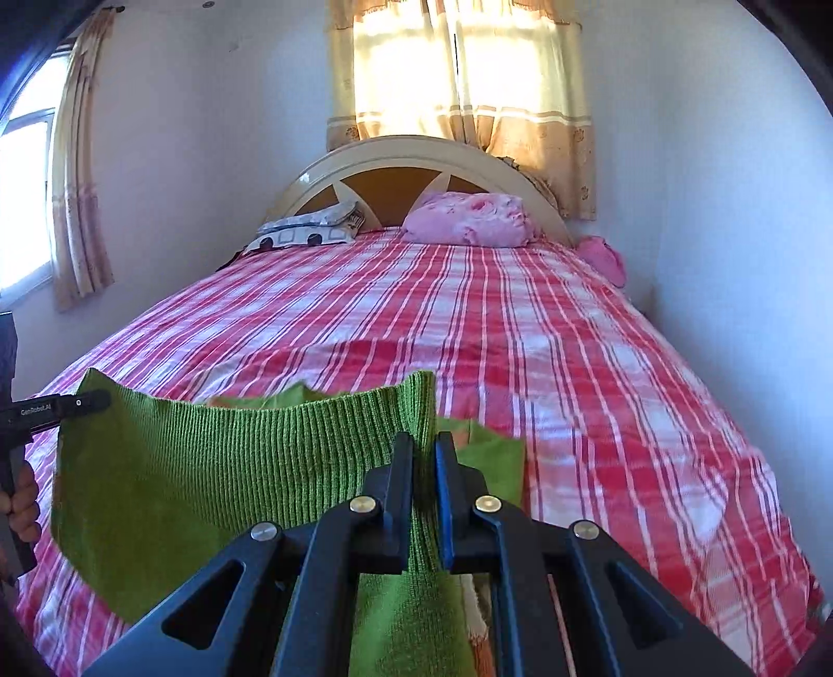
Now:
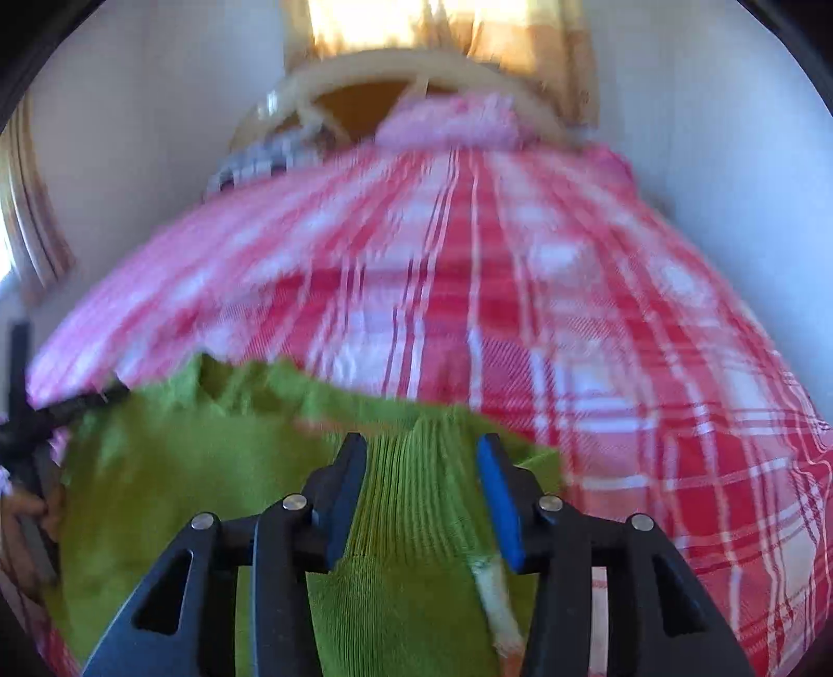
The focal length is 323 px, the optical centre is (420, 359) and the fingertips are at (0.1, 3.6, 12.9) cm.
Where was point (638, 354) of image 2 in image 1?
[580, 401]
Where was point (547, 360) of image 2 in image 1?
[523, 401]
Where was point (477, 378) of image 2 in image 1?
[483, 409]
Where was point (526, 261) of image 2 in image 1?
[517, 344]
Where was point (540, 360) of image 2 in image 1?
[518, 401]
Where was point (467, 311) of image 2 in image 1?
[478, 374]
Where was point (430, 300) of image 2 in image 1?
[456, 367]
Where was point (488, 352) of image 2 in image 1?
[489, 396]
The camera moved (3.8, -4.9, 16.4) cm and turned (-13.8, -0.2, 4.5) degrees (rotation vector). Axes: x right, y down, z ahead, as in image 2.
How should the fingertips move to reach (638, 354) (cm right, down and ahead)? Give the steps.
Match in image 1: (580, 401)
Lens distortion: too large to triangulate
Depth by eye ≈ 20.5 cm
Right of the camera ≈ 16.6 cm
Down from the camera ≈ -0.3 cm
From the fingertips = (right, down, depth) − fingertips = (16.6, -0.3, 20.5) − (0.1, 3.6, 12.9) = (16.5, -3.9, 7.6) cm
Between the fingers? no
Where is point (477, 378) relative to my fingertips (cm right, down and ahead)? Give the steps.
Match in image 1: (483, 409)
Lens distortion: small
Corrected for the turn = (483, 409) rotated by (13.8, 0.2, -4.5) degrees = (484, 326)
Shift in y = 326 − 378 = -52 px
Pixels from centre = 326 − 359 = -33 px
Depth = (focal length × move down − pixels from centre × move ahead) ÷ shift = (323 × (-4.9) − (-33) × 16.4) ÷ (-52) = (-1582.7 − (-541.2)) ÷ (-52) = -1041.5 ÷ (-52) = 20.0 cm
Right of the camera = (x − centre x) × depth ÷ focal length = (477 − 420) × 20.0 ÷ 323 = 3.5 cm
Down from the camera = (y − centre y) × depth ÷ focal length = (378 − 359) × 20.0 ÷ 323 = 1.2 cm
From the fingertips = (right, down, depth) − fingertips = (3.5, 1.2, 20.0) − (0.1, 3.6, 12.9) = (3.4, -2.4, 7.1) cm
Between the fingers? no
